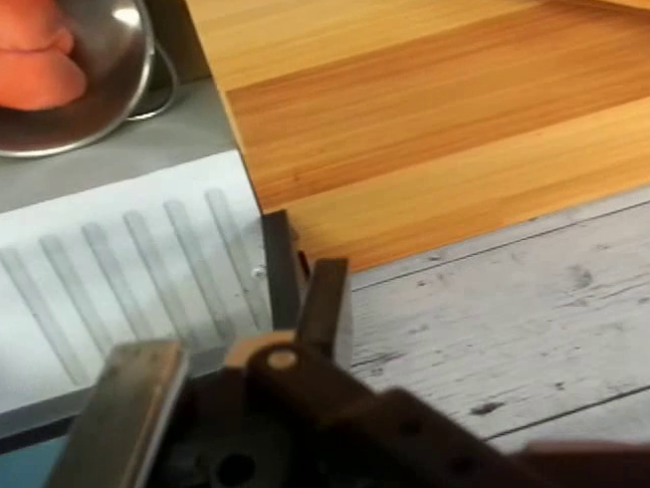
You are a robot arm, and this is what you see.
Input: Is it more than 900 mm from the camera to the metal pot at (x=108, y=69)?
Output: No
Input: Is it more than 500 mm from the camera to pixel (x=511, y=176)?
Output: No
Input: Is it more than 660 mm from the camera to pixel (x=451, y=367)?
Output: No
Input: Is it more than 700 mm from the camera to the panel at (x=591, y=343)?
Output: No
Input: Is it more than 600 mm from the camera to the pink rabbit-like toy at (x=23, y=58)?
Output: No
